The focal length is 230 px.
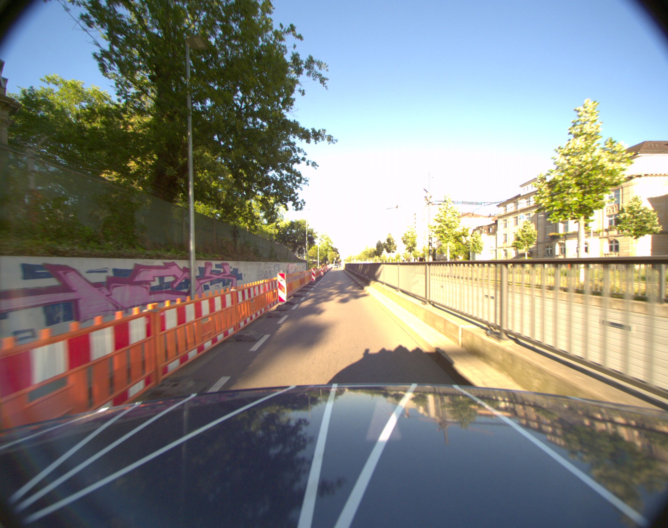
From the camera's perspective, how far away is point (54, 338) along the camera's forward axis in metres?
4.06

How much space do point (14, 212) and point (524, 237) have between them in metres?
37.4

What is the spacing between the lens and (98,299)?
479cm

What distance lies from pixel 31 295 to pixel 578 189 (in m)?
14.4

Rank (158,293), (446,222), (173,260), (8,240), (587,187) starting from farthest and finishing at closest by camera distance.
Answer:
(446,222) > (587,187) > (173,260) > (158,293) > (8,240)

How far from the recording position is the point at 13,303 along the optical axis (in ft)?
11.6

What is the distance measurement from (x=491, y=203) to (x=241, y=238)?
2228cm

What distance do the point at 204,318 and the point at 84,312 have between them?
2.66 m

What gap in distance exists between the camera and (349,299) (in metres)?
10.8

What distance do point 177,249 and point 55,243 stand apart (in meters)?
4.15

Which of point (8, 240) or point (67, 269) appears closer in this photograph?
point (67, 269)

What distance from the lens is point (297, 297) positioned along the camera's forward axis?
1133cm

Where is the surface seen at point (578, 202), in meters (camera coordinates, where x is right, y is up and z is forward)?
(8.31, 2.19, 8.03)

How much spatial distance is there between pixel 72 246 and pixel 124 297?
6.27ft

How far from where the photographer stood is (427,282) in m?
5.25

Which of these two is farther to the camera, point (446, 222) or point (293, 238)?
point (293, 238)

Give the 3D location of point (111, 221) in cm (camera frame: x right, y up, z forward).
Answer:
(-654, 131, 684)

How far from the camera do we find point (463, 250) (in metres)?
74.9

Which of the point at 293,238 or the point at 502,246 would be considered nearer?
the point at 502,246

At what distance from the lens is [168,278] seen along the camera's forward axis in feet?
22.4

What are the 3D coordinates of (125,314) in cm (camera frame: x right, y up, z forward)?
(-485, -111, 541)

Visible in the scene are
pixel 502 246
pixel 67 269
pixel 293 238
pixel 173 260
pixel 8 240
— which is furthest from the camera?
pixel 293 238

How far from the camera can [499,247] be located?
61.0 metres
